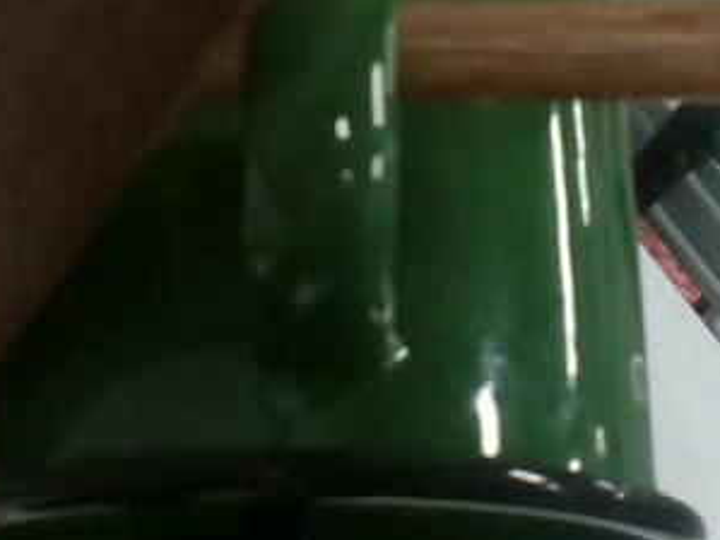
Query: Give me the range from the camera to the round wooden peg at column 634, row 47. I need it in mm.
Result: 128 mm.
Query: I want to know how far the green mug at column 465, row 283 is from the camera. I need it in mm.
Result: 146 mm.
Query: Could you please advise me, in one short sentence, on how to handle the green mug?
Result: Grip it gently but securely, as its glossy surface may be slippery and could chip if knocked.
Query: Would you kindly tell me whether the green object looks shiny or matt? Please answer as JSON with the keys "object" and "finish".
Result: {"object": "green mug", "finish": "shiny"}
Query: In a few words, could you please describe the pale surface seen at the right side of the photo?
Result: A plain white or light grey surface
